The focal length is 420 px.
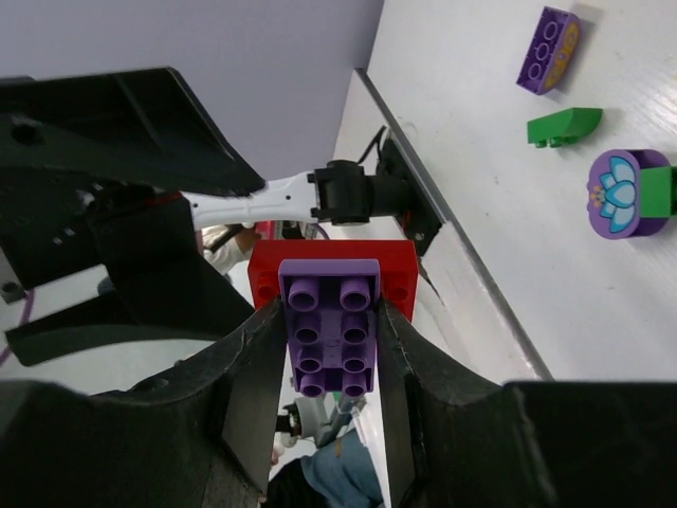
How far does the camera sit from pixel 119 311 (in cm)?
20.6

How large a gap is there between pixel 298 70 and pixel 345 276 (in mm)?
710

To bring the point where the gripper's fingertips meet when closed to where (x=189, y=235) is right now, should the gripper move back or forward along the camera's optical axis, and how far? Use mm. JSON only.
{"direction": "forward", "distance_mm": 91}

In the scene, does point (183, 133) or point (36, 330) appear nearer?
point (183, 133)

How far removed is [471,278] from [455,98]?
219 millimetres

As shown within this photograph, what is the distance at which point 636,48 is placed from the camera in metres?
0.30

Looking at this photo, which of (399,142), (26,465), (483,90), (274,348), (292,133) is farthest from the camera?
(292,133)

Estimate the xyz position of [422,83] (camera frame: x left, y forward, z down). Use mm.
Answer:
(-105, 572, -233)

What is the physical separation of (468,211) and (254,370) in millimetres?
446

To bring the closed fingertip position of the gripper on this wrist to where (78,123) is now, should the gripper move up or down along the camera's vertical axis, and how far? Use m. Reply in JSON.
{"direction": "up", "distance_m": 0.069}

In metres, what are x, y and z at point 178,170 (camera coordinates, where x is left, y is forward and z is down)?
(0.059, 0.144, -0.028)

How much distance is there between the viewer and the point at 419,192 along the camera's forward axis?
58.0cm

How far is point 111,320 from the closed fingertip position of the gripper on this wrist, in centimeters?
12.4

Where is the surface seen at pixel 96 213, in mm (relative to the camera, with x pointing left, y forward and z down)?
(123, 203, -19)

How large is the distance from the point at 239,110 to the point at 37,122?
686 mm

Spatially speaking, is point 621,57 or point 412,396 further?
point 621,57

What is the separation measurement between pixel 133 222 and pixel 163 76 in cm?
7.5

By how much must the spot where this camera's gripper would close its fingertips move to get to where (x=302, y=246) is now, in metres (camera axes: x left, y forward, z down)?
(0.012, 0.010, -0.021)

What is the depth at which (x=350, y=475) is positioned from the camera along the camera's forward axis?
0.91m

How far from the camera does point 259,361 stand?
9.9 centimetres

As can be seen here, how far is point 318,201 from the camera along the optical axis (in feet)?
1.82

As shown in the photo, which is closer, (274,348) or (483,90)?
(274,348)

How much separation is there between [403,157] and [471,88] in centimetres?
15.7

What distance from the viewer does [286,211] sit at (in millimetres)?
553

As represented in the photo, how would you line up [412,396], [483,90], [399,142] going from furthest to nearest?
[399,142] → [483,90] → [412,396]

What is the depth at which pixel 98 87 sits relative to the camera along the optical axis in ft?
0.54

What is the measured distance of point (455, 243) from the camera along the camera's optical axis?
1.724 ft
